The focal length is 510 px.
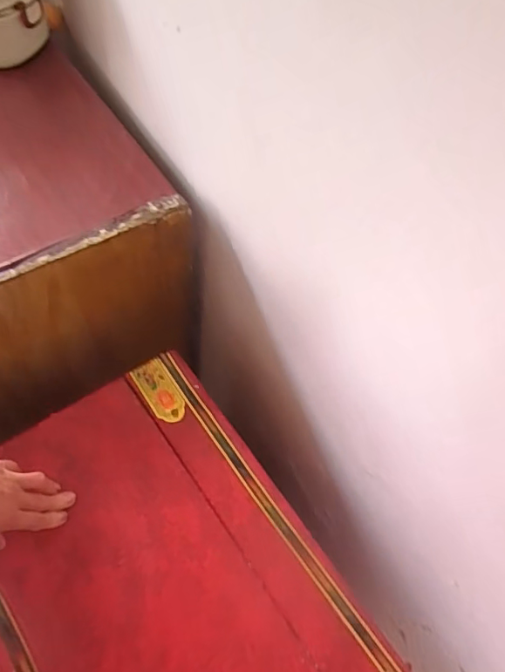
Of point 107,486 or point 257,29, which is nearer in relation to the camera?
point 107,486

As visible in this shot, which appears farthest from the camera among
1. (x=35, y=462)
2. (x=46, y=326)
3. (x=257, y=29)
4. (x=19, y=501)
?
(x=257, y=29)

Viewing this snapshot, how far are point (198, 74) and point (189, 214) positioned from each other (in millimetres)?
803

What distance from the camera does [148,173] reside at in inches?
27.09

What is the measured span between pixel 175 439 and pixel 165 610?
0.190 metres

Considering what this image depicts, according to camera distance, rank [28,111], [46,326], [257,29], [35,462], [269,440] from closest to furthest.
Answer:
[35,462] < [46,326] < [28,111] < [269,440] < [257,29]

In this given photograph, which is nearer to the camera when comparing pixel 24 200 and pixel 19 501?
pixel 19 501

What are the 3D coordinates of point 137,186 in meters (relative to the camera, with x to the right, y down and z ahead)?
(-0.157, -0.198, 0.675)

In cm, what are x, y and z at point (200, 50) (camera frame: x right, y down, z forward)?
(-14.1, -72.3, 132.3)

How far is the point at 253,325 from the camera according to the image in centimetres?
77.6

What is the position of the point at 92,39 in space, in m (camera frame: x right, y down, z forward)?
(-0.372, -0.678, 1.170)

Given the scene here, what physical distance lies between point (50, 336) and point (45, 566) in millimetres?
283

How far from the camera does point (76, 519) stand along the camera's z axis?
1.799ft

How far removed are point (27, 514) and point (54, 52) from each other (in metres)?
0.708

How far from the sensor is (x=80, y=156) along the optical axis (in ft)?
2.177

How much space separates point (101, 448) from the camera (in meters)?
0.597

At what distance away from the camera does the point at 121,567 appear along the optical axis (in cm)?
53.2

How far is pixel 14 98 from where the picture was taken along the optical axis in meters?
0.740

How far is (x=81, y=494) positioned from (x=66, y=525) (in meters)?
0.037

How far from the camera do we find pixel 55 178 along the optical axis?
2.142 feet

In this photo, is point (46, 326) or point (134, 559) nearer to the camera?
point (134, 559)

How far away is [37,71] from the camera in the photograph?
0.761m
